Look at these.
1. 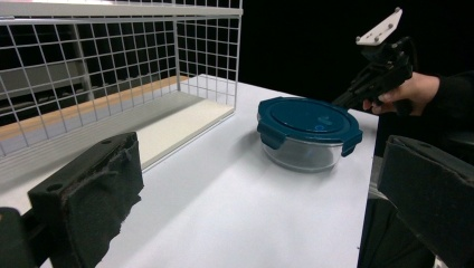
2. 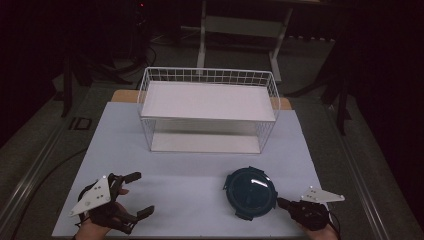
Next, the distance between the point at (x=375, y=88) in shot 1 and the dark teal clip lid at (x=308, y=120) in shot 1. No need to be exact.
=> Approximately 13 centimeters.
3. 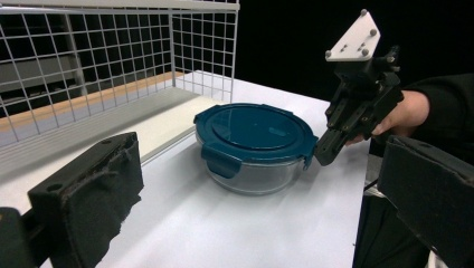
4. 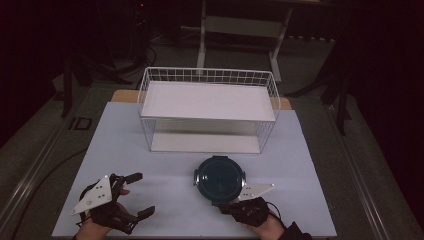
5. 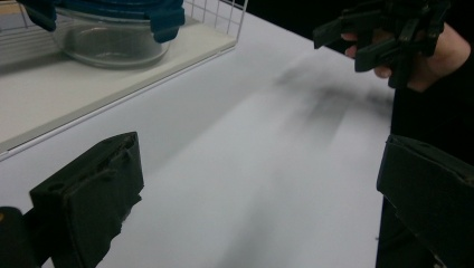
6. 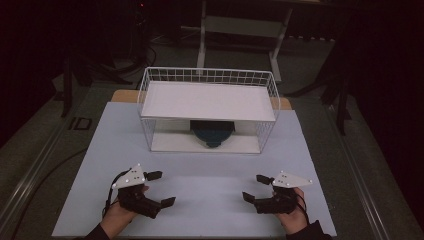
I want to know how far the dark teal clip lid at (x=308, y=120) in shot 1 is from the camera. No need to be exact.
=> Approximately 35 centimeters.
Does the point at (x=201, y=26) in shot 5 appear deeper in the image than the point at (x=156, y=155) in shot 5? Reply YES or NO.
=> YES.
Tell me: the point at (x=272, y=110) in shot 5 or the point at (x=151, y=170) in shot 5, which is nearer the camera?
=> The point at (x=151, y=170) in shot 5.
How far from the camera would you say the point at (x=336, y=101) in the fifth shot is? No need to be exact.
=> Approximately 36 centimeters.
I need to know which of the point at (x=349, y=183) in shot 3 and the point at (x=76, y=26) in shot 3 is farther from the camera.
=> The point at (x=76, y=26) in shot 3.
